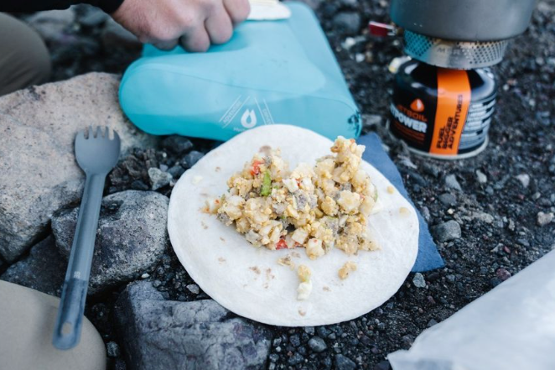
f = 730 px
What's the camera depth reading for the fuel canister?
70.4 cm.
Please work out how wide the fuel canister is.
Something like 9.9 cm.
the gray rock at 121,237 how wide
9.0 cm, roughly.
